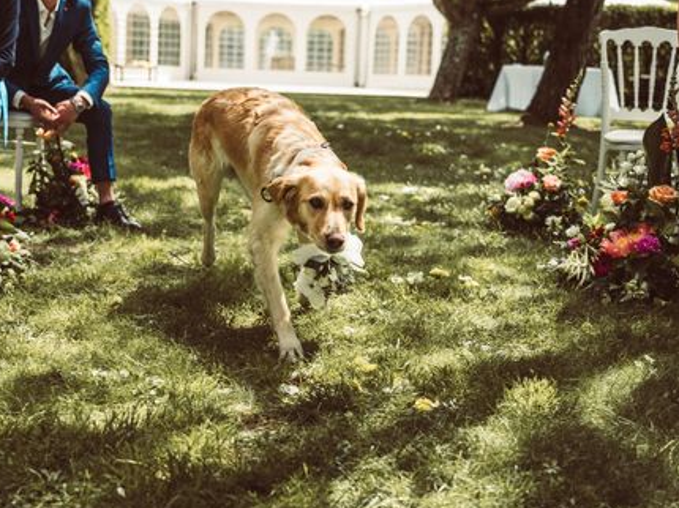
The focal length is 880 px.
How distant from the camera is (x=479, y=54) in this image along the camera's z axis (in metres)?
22.6

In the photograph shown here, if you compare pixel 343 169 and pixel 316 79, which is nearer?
pixel 343 169

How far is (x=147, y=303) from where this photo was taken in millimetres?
3940

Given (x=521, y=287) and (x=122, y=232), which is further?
(x=122, y=232)

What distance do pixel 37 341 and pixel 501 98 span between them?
1559cm

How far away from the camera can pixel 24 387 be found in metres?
2.90

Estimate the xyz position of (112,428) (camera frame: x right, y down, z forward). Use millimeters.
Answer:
(-674, 518, 2596)

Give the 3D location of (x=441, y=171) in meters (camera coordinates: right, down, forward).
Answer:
(0.95, -0.78, 8.33)

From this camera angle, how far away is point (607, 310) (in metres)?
4.06

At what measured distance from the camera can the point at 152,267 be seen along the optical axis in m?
4.57

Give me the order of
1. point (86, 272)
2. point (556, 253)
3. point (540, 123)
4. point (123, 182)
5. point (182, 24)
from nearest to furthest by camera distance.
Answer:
point (86, 272)
point (556, 253)
point (123, 182)
point (540, 123)
point (182, 24)

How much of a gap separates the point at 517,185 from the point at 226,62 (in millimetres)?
30091

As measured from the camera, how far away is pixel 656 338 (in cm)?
365

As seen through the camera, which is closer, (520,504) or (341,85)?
(520,504)

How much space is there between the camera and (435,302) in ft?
13.6

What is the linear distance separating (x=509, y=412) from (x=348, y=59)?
3036cm

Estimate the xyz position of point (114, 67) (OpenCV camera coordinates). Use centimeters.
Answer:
(-704, -585, 2684)

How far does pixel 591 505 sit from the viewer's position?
234 centimetres

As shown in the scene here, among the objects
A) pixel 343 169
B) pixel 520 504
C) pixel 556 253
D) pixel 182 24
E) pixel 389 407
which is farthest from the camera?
pixel 182 24

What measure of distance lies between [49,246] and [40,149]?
3.22 ft

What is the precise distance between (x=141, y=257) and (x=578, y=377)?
2.47 metres

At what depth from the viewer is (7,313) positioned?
364 centimetres

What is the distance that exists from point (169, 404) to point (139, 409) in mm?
96
